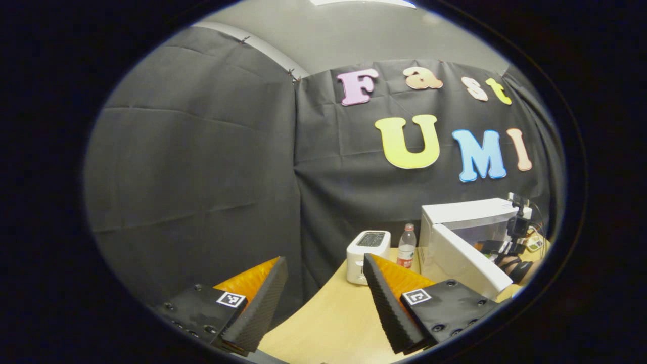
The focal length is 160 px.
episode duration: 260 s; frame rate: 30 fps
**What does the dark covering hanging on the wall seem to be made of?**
Fabric

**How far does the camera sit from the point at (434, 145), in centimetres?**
67.8 cm or so.

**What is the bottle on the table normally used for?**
It is normally used for holding a drink.

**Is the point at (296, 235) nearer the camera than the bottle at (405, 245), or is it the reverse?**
the bottle at (405, 245)

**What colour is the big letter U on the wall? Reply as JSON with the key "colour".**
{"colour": "yellow"}

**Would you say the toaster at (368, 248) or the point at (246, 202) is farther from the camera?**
The farther one is the point at (246, 202).

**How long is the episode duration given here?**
The episode duration is 260 s.

